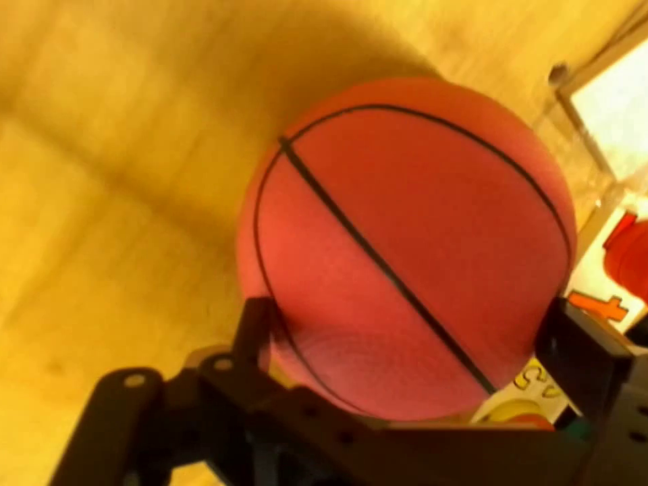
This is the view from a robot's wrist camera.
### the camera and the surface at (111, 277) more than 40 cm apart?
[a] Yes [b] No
[b] No

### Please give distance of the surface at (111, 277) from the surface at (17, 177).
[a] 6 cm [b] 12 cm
[a] 6 cm

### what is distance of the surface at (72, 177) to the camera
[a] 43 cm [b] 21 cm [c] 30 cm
[b] 21 cm

